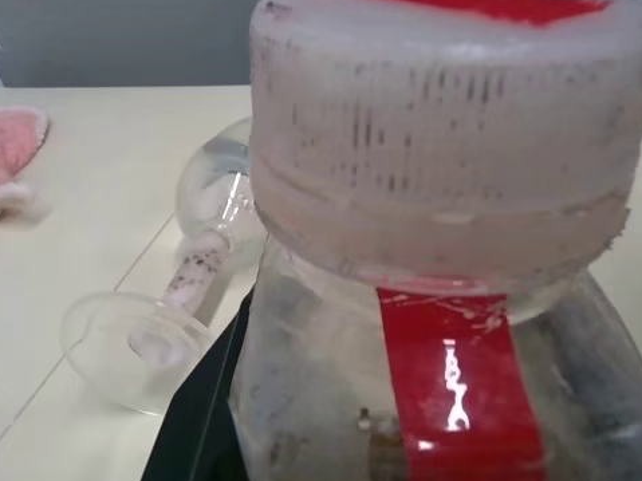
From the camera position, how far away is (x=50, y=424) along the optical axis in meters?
0.25

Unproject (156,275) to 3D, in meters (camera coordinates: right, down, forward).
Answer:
(-0.099, 0.021, 0.328)

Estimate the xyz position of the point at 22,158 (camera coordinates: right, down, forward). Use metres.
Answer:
(-0.260, -0.072, 0.478)

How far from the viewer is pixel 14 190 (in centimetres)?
39.7

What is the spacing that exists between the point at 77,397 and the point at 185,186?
0.13 m

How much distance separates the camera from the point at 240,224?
1.029 ft

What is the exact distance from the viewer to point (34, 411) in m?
0.25

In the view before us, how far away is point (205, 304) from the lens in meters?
0.30

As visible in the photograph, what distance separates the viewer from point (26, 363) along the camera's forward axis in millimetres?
276

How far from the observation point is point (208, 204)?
1.040 feet

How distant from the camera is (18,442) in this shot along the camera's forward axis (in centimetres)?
24.0

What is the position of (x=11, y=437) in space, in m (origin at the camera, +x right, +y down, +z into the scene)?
(-0.136, 0.087, 0.243)

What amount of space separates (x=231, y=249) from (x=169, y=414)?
0.25 m

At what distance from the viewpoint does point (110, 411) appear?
247mm
